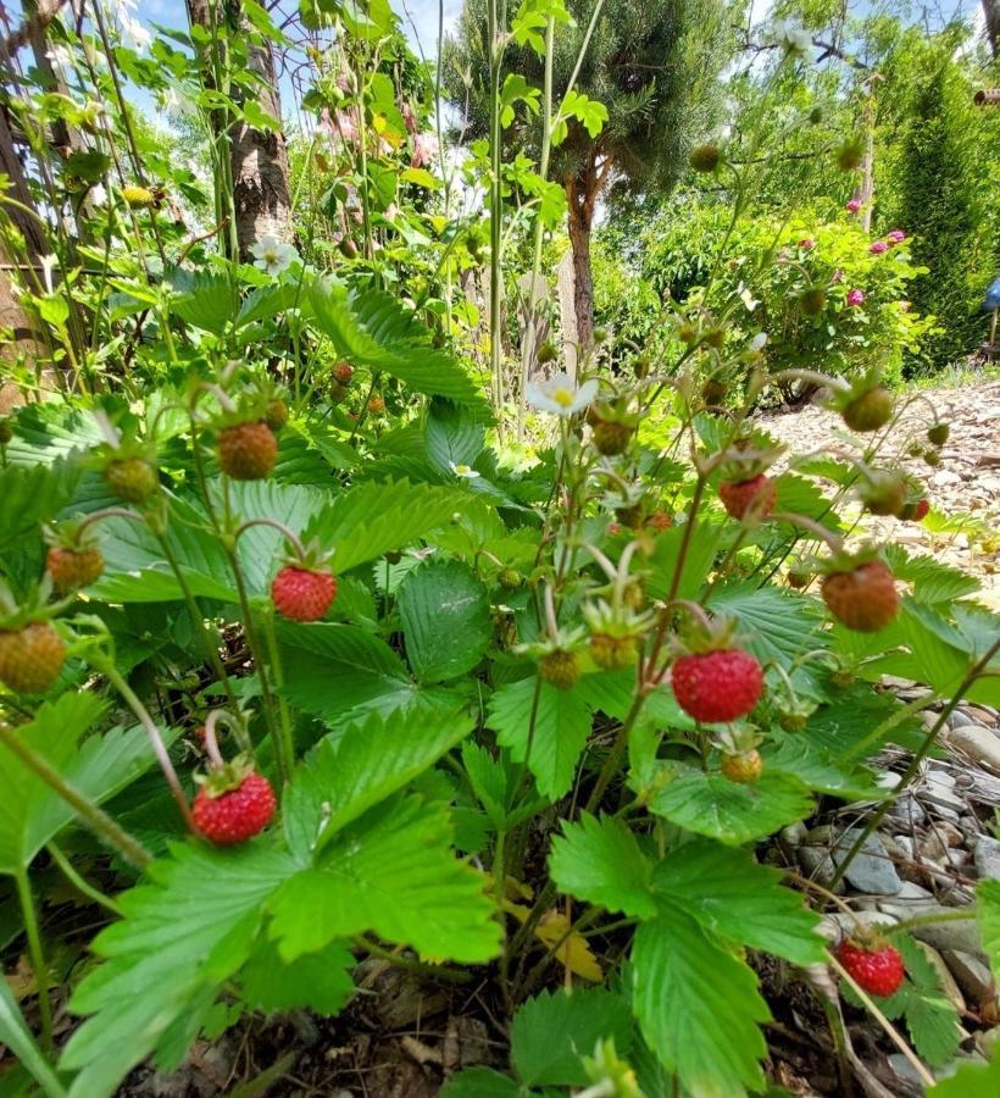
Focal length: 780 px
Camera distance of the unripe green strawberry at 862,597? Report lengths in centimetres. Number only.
12.8
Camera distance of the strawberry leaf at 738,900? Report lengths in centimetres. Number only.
14.2
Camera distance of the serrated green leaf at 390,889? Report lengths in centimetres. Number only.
12.0
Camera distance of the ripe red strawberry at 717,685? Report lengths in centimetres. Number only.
12.2
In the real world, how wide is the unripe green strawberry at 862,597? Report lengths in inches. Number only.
0.5
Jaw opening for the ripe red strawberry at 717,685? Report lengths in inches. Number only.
0.6
